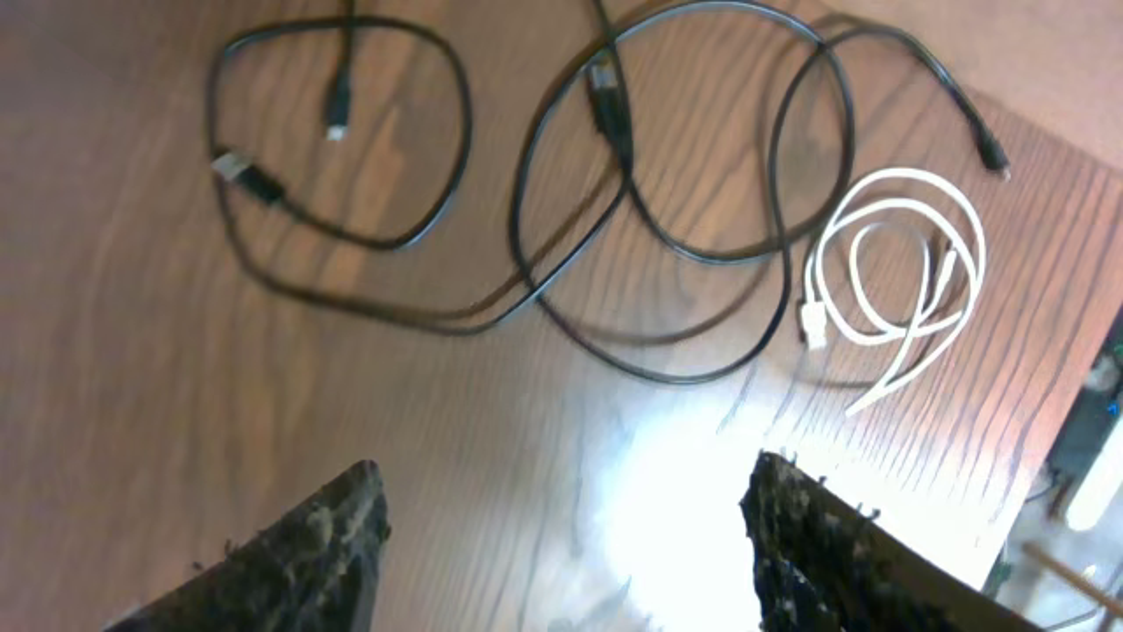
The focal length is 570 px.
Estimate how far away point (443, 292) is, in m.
0.314
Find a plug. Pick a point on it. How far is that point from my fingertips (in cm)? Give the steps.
Where the fingertips would meet: pixel (555, 522), depth ≈ 9.5 cm
Plug: pixel (813, 309), depth ≈ 33.7 cm
Forward = object depth - fingertip depth = 33.7 - 9.5 = 24.2 cm
Right of the fingertips ≈ 15.3 cm
Down from the fingertips ≈ -3.7 cm
Straight-line distance = √(forward² + right² + down²) = √(24.2² + 15.3² + (-3.7)²) = 28.9 cm
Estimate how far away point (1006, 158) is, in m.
0.345
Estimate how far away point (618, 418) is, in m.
0.333
